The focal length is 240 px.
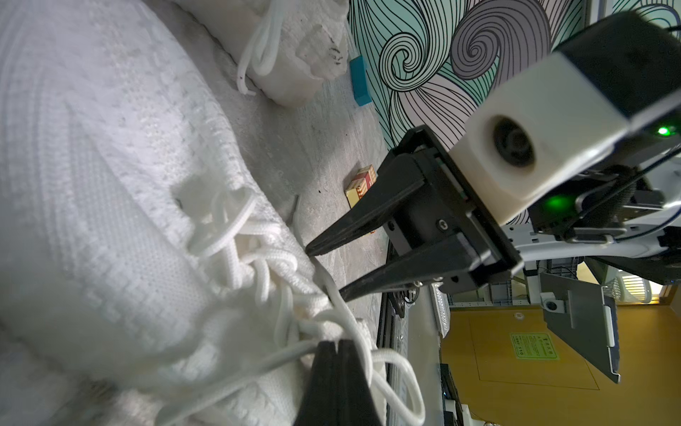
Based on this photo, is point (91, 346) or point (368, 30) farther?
point (368, 30)

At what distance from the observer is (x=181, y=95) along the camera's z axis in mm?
94

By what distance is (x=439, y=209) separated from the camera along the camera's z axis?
146 millimetres

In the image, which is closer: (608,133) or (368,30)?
(608,133)

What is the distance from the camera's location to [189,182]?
9.3cm

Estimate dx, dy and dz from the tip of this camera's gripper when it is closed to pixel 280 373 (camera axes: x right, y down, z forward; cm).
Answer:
(-2.4, 1.1, 0.5)

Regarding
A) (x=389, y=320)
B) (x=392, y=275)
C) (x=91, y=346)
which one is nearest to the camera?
(x=91, y=346)

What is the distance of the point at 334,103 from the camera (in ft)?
1.10

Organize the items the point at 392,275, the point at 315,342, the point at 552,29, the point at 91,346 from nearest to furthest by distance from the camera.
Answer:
the point at 91,346
the point at 315,342
the point at 392,275
the point at 552,29

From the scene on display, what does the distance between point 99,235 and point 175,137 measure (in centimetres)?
4.2

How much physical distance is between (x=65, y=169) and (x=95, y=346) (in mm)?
48

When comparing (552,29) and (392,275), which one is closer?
(392,275)

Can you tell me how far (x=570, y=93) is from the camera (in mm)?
79

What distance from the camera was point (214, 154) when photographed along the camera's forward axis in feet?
0.32

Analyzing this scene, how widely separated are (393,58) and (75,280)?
657 mm

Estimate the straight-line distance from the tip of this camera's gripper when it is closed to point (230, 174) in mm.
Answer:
80

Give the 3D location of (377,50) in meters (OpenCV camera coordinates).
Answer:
(0.098, -0.369, 0.565)

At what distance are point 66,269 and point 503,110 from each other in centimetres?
14.6

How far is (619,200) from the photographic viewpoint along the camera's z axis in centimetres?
19.2

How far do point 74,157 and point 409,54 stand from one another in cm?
64.6

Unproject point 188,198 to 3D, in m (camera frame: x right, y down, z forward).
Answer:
(-0.055, -0.007, 0.089)

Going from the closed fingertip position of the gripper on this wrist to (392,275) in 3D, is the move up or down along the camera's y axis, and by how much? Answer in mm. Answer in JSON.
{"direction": "up", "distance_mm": 18}

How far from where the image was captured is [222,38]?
15.2cm

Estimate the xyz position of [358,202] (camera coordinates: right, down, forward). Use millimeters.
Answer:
(15, -9, 153)

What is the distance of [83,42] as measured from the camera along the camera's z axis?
0.07 metres

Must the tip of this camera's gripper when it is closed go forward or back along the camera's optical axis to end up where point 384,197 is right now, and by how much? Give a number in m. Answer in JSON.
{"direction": "forward", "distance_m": 0.056}

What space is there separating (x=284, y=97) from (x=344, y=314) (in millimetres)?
164
